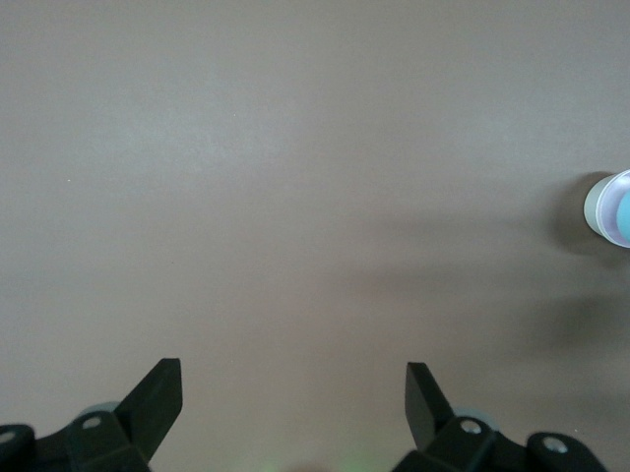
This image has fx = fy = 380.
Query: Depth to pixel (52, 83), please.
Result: I'd say 0.578 meters.
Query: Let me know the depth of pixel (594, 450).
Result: Somewhere near 0.660 meters.
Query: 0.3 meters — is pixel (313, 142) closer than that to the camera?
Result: no
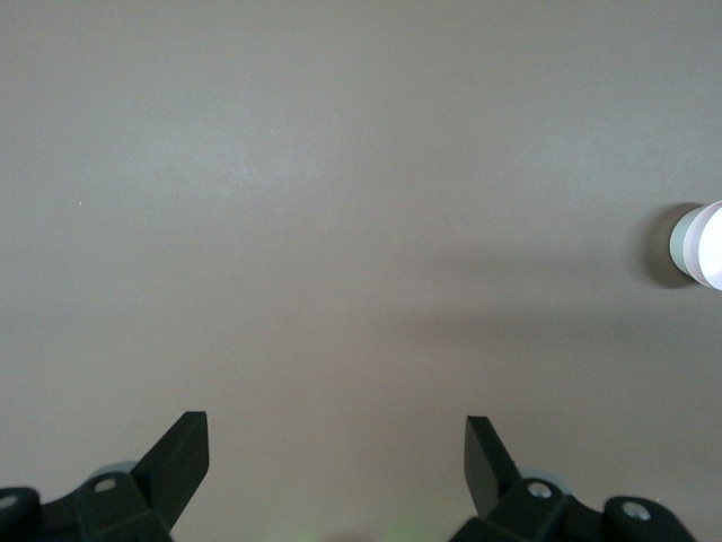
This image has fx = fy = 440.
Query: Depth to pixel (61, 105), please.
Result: I'd say 0.580 meters.
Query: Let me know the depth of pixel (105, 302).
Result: Somewhere near 0.622 meters.
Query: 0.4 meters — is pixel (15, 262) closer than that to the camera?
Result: no
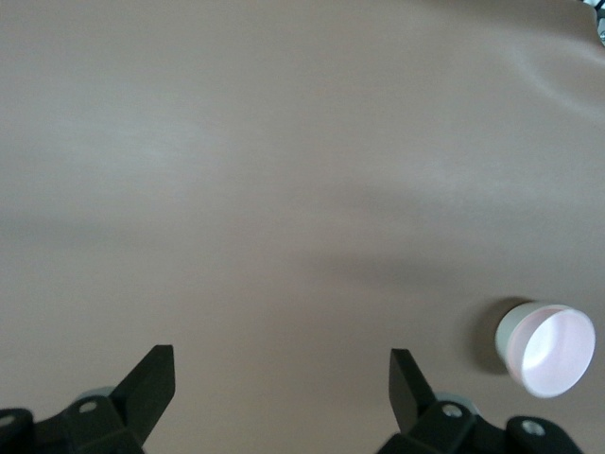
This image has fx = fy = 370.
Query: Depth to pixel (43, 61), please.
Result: I'd say 0.427 meters.
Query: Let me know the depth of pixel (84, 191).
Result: Somewhere near 0.452 meters.
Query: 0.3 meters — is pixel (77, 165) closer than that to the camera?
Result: no
